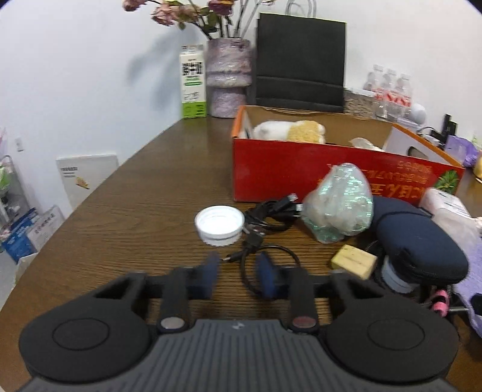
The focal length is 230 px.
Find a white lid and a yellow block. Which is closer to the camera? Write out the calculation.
White lid: at (219, 225), depth ~ 19.0 cm
Yellow block: at (354, 264), depth ~ 14.8 cm
Depths: 14.8 < 19.0
Closer to the camera: yellow block
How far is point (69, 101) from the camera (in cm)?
71.2
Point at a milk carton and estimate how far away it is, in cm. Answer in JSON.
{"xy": [192, 86], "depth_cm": 59.5}
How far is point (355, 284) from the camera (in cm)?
8.2
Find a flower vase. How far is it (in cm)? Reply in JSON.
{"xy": [228, 78], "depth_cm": 55.6}
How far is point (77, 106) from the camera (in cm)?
72.9
